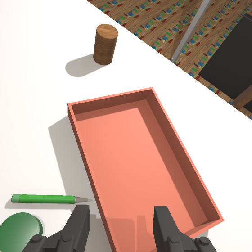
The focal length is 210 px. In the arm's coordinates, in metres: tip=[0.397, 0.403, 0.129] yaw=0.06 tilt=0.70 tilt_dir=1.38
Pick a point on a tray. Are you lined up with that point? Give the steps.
Tray: at (139, 168)
Spot straight below the gripper: (100, 226)
Error right in the picture ~ 0.047 m
Error up in the picture ~ 0.071 m
Picture right, in the arm's axes = (cos(yaw), sin(yaw)) = (cos(0.06), sin(0.06)) = (0.998, 0.060)
Picture up, in the arm's axes = (-sin(yaw), cos(yaw)) = (-0.060, 0.998)
Move = error right * picture right + error up * picture up = 0.047 * (0.998, 0.060) + 0.071 * (-0.060, 0.998) = (0.043, 0.074) m
Goal = tip + move = (0.397, 0.403) + (0.043, 0.074) = (0.440, 0.477) m
Distance to move = sqrt(0.043**2 + 0.074**2) = 0.086 m
Lined up (within 0.02 m)? 0.086 >= 0.02, so no
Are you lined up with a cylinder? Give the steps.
Cylinder: at (18, 231)
Spot straight below the gripper: (100, 226)
Error right in the picture ~ -0.082 m
Error up in the picture ~ -0.008 m
Picture right, in the arm's axes = (cos(yaw), sin(yaw)) = (cos(0.06), sin(0.06)) = (0.998, 0.060)
Picture up, in the arm's axes = (-sin(yaw), cos(yaw)) = (-0.060, 0.998)
Move = error right * picture right + error up * picture up = -0.082 * (0.998, 0.060) + (-0.008) * (-0.060, 0.998) = (-0.081, -0.013) m
Goal = tip + move = (0.397, 0.403) + (-0.081, -0.013) = (0.316, 0.390) m
Distance to move = sqrt((-0.081)**2 + (-0.013)**2) = 0.082 m
Lined up (within 0.02 m)? 0.082 >= 0.02, so no
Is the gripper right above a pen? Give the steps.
Pen: at (47, 199)
Spot straight below the gripper: (100, 226)
Error right in the picture ~ -0.064 m
Error up in the picture ~ 0.026 m
Picture right, in the arm's axes = (cos(yaw), sin(yaw)) = (cos(0.06), sin(0.06)) = (0.998, 0.060)
Picture up, in the arm's axes = (-sin(yaw), cos(yaw)) = (-0.060, 0.998)
Move = error right * picture right + error up * picture up = -0.064 * (0.998, 0.060) + 0.026 * (-0.060, 0.998) = (-0.065, 0.022) m
Goal = tip + move = (0.397, 0.403) + (-0.065, 0.022) = (0.332, 0.425) m
Distance to move = sqrt((-0.065)**2 + 0.022**2) = 0.069 m
Lined up (within 0.02 m)? 0.069 >= 0.02, so no
